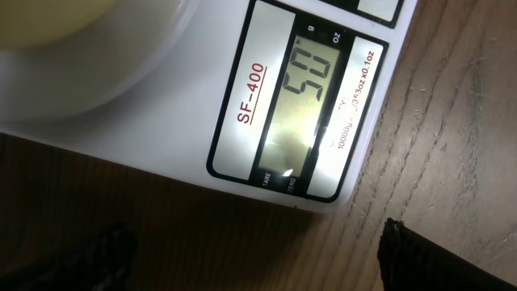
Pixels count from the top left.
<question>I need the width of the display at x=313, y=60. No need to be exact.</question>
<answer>18 millimetres</answer>
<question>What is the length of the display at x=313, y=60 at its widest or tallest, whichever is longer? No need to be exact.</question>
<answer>52 millimetres</answer>
